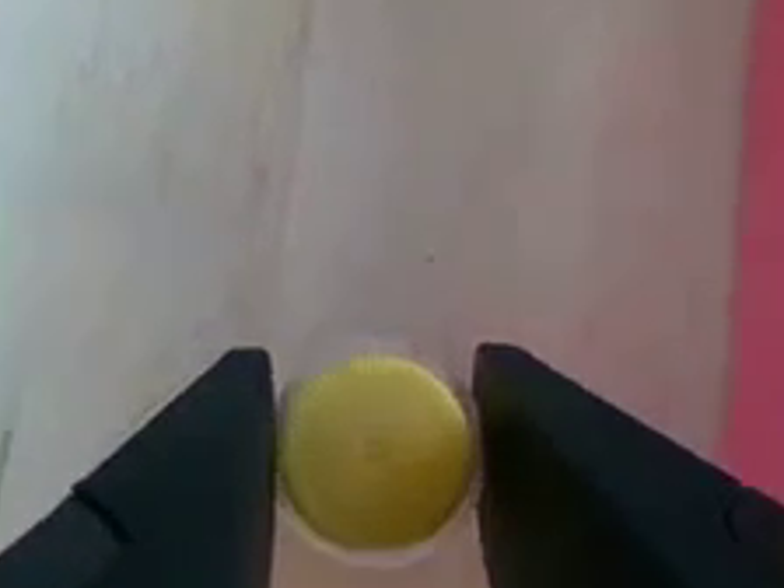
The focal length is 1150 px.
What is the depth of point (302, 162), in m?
0.162
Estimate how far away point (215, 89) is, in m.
0.164
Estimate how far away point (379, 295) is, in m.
0.158
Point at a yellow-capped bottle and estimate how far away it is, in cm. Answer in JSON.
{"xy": [372, 449], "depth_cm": 9.2}
